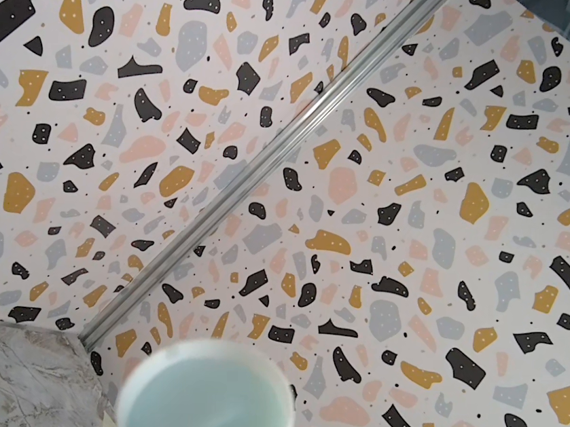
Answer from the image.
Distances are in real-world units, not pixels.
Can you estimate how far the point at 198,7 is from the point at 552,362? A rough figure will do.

Roughly 654 millimeters.

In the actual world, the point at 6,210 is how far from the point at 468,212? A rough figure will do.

Roughly 681 millimeters.

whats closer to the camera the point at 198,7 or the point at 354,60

The point at 198,7.

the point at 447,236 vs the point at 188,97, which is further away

The point at 447,236.

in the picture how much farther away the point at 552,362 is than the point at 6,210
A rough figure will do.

Roughly 141 millimeters.

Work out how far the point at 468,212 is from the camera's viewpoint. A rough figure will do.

Roughly 772 millimeters.

